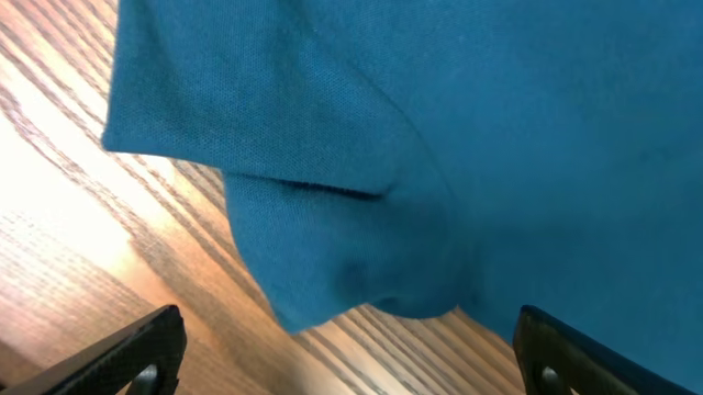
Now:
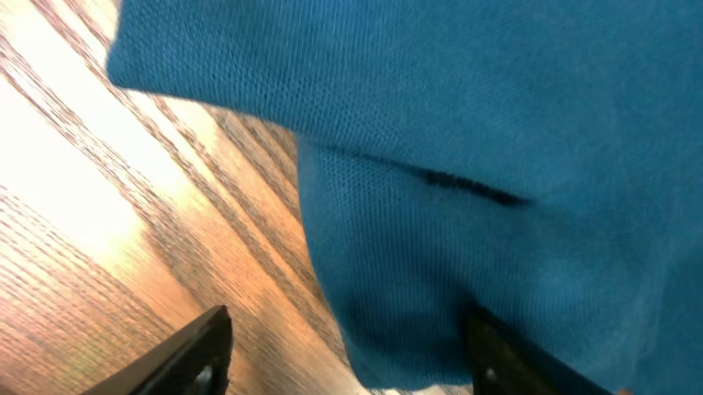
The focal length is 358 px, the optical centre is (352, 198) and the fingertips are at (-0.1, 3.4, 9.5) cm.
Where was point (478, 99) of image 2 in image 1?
[314, 138]
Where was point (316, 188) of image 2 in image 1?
[229, 198]
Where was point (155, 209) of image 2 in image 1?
[135, 223]
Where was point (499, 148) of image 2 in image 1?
[333, 164]
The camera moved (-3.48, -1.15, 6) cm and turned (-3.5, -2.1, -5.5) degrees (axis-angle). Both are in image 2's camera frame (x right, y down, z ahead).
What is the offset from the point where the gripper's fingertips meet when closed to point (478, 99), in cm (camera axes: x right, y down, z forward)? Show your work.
Same point in image 1: (314, 138)
Lens distortion: small
Without the rotation = (314, 138) rotated by (3.5, 2.1, 5.5) degrees = (334, 113)
Disparity in x = 334 − 478 = -144 px
Pixels from centre = 334 − 352 = -18 px
Depth = (focal length × move right − pixels from centre × move ahead) ÷ disparity = (358 × (-3.48) − (-18) × 6) ÷ (-144) = (-1245.84 − (-108)) ÷ (-144) = -1137.84 ÷ (-144) = 7.9 cm
Right of the camera = (x − centre x) × depth ÷ focal length = (478 − 352) × 7.9 ÷ 358 = 2.8 cm
Down from the camera = (y − centre y) × depth ÷ focal length = (99 − 198) × 7.9 ÷ 358 = -2.2 cm
From the fingertips = (right, down, depth) − fingertips = (2.8, -2.2, 7.9) − (-0.1, 3.4, 9.5) = (2.9, -5.6, -1.6) cm
Between the fingers? no
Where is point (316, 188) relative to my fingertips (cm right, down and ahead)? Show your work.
Same point in image 1: (229, 198)
Lens distortion: small
Without the rotation = (229, 198) rotated by (3.5, 2.1, 5.5) degrees = (245, 165)
Disparity in x = 245 − 316 = -71 px
Pixels from centre = 245 − 352 = -107 px
Depth = (focal length × move right − pixels from centre × move ahead) ÷ disparity = (358 × (-3.48) − (-107) × 6) ÷ (-71) = (-1245.84 − (-642)) ÷ (-71) = -603.84 ÷ (-71) = 8.5 cm
Right of the camera = (x − centre x) × depth ÷ focal length = (316 − 352) × 8.5 ÷ 358 = -0.9 cm
Down from the camera = (y − centre y) × depth ÷ focal length = (188 − 198) × 8.5 ÷ 358 = -0.2 cm
From the fingertips = (right, down, depth) − fingertips = (-0.9, -0.2, 8.5) − (-0.1, 3.4, 9.5) = (-0.8, -3.6, -1.0) cm
Between the fingers? no
